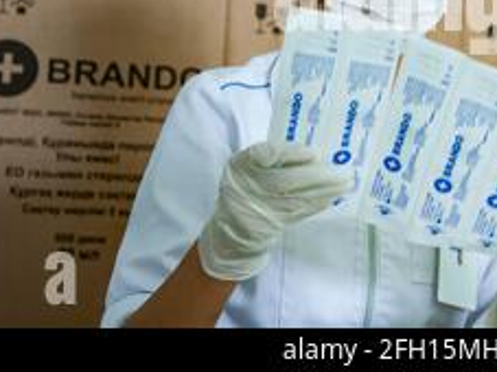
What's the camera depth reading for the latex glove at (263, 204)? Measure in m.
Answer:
1.65
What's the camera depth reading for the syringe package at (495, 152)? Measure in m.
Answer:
1.69
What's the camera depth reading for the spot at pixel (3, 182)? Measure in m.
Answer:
2.00
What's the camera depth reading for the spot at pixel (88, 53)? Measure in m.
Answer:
2.05
